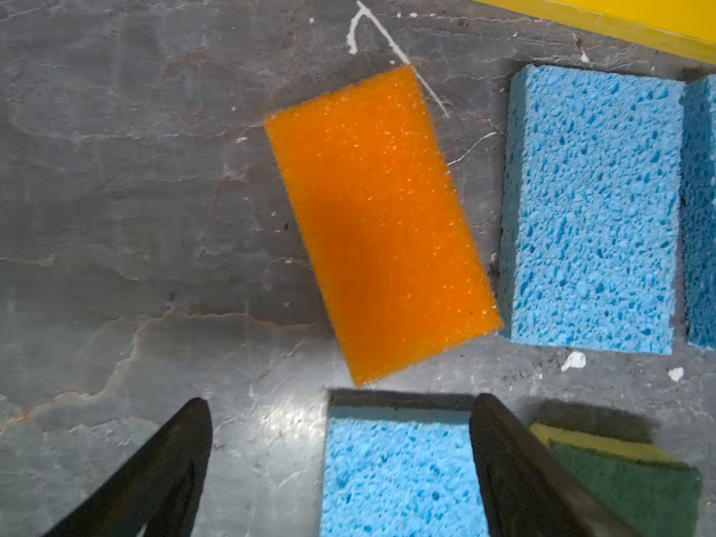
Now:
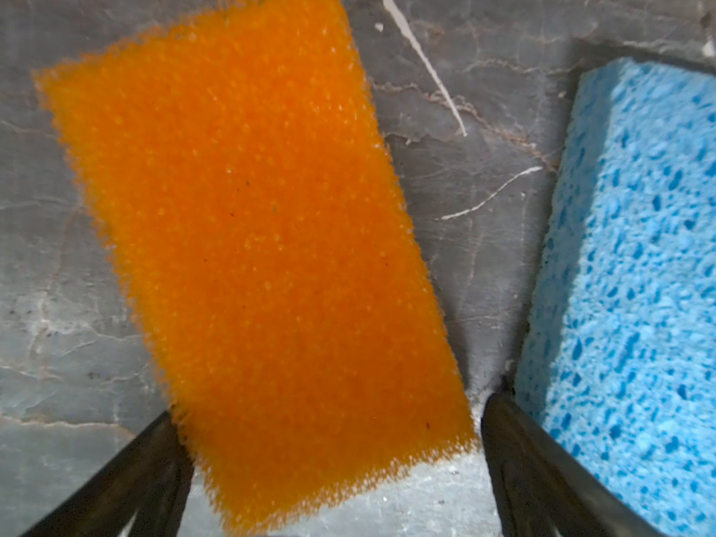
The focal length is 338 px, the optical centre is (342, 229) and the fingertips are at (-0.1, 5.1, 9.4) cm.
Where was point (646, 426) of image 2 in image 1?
[581, 277]
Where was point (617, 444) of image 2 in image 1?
[565, 290]
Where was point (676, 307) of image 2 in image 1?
[585, 200]
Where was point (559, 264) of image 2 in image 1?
[513, 185]
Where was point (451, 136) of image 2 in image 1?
[440, 118]
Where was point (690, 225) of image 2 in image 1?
[583, 151]
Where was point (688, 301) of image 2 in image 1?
[591, 196]
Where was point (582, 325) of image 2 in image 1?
[530, 214]
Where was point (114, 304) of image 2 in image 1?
[245, 233]
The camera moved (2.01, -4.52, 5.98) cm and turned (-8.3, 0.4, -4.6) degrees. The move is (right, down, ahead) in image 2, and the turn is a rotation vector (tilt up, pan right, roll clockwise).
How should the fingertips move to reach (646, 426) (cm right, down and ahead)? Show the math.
Same point in image 1: (581, 277)
Lens distortion: small
Without the rotation = (581, 277) rotated by (8.3, -0.4, 4.6) degrees = (572, 246)
Parallax in y = 246 − 426 = -180 px
Pixels from centre = 246 − 229 = 17 px
Depth = (focal length × move down − pixels from centre × move ahead) ÷ parallax = (338 × (-4.52) − 17 × 5.98) ÷ (-180) = (-1527.76 − 101.66) ÷ (-180) = -1629.42 ÷ (-180) = 9.1 cm
Right of the camera ≈ 8.2 cm
Down from the camera ≈ 5.0 cm
From the fingertips = (right, down, depth) − fingertips = (8.2, 5.0, 9.1) − (-0.1, 5.1, 9.4) = (8.3, -0.1, -0.3) cm
Between the fingers? no
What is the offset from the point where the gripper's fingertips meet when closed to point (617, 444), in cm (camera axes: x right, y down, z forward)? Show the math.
Same point in image 1: (565, 290)
Lens distortion: small
Without the rotation = (565, 290) rotated by (8.3, -0.4, 4.6) degrees = (554, 257)
Parallax in y = 257 − 444 = -187 px
Pixels from centre = 257 − 229 = 28 px
Depth = (focal length × move down − pixels from centre × move ahead) ÷ parallax = (338 × (-4.52) − 28 × 5.98) ÷ (-187) = (-1527.76 − 167.44) ÷ (-187) = -1695.2 ÷ (-187) = 9.1 cm
Right of the camera ≈ 7.4 cm
Down from the camera ≈ 5.4 cm
From the fingertips = (right, down, depth) − fingertips = (7.4, 5.4, 9.1) − (-0.1, 5.1, 9.4) = (7.5, 0.3, -0.3) cm
Between the fingers? no
